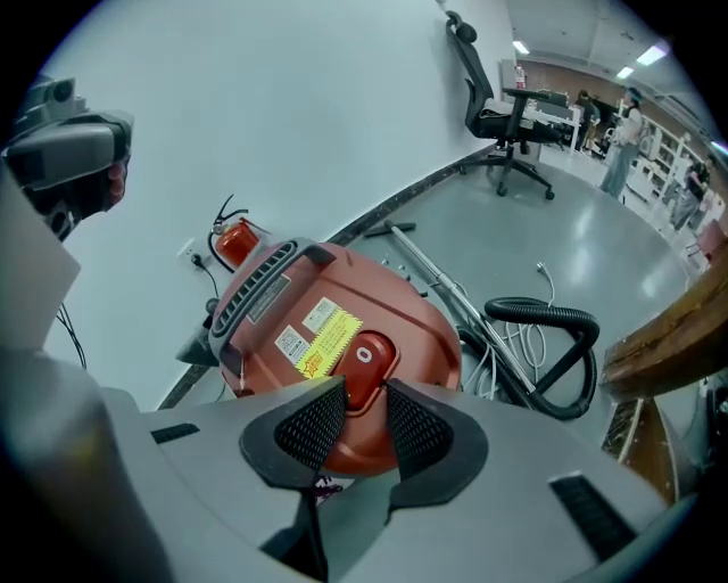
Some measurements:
Q1. I want the one farther from the camera, the yellow label at pixel (328, 339) or the spot at (465, 195). Tell me briefly.
A1. The spot at (465, 195).

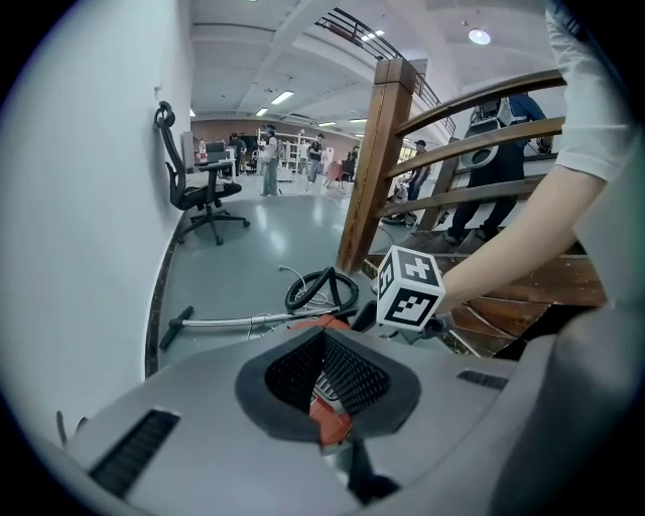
Q2. I want the one farther from the camera, the marker cube at pixel (410, 289) or the spot at (281, 200). Tell me briefly.
A2. The spot at (281, 200).

